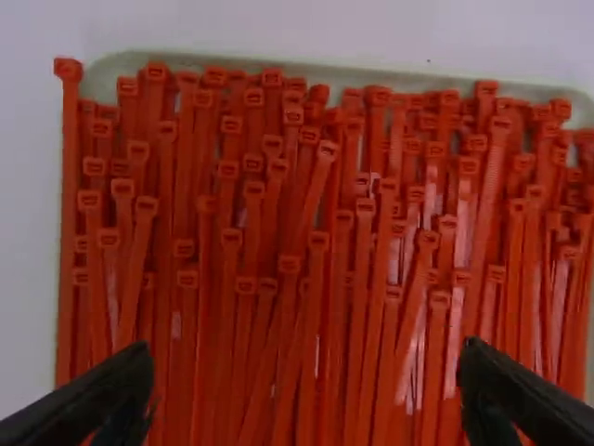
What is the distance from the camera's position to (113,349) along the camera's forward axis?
0.156m

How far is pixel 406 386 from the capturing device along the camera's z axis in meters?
0.171

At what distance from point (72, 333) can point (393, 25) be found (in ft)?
0.687

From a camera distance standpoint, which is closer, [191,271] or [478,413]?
[478,413]

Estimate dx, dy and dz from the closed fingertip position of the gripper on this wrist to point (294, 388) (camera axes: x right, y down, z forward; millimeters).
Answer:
(-5, 39, 70)

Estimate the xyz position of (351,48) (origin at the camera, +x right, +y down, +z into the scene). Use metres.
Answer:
(0.023, -0.088, 0.180)

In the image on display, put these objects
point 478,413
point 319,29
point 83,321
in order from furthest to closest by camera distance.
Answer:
1. point 319,29
2. point 83,321
3. point 478,413

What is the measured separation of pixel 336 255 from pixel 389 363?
57 millimetres

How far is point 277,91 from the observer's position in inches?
6.58

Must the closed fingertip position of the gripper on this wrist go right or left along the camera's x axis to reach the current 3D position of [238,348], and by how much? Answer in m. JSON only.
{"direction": "left", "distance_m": 0.030}

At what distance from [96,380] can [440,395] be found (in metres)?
0.158

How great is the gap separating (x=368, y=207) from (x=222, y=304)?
80 mm

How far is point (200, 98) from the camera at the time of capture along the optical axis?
16.0cm

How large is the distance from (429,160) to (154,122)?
0.128 meters

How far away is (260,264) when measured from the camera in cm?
16.4

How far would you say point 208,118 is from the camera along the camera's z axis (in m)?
0.161

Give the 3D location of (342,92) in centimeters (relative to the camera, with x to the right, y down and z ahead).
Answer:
(1.8, -6.4, 17.3)

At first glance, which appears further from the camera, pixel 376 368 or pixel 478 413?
pixel 376 368

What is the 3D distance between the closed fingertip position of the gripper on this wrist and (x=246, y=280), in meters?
0.072

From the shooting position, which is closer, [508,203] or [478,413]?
[478,413]

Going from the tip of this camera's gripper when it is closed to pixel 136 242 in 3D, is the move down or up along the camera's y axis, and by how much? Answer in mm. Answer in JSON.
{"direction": "up", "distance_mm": 27}

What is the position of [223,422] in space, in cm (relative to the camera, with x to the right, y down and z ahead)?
(-3.7, 8.9, 16.3)

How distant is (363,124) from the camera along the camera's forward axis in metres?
0.168

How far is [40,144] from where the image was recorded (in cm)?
16.4

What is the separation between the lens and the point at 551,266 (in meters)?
0.177

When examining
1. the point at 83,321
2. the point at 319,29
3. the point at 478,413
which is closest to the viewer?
the point at 478,413

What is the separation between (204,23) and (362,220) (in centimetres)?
12.0
